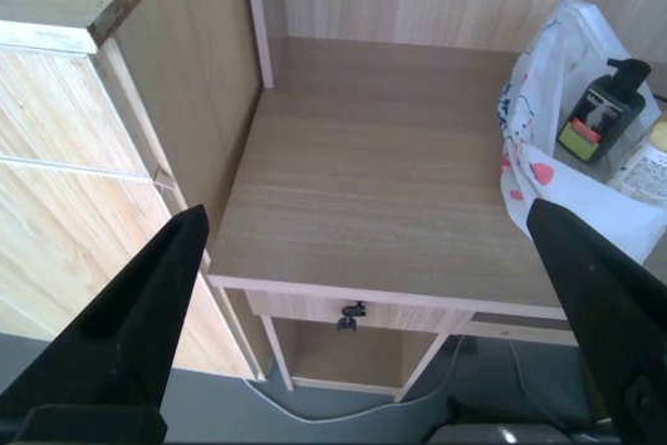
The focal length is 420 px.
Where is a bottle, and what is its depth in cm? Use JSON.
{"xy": [611, 104], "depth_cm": 49.0}
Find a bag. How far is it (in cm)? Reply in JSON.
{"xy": [560, 63], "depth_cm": 52.3}
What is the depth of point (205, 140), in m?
0.47
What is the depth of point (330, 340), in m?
1.01
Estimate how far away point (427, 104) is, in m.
0.62
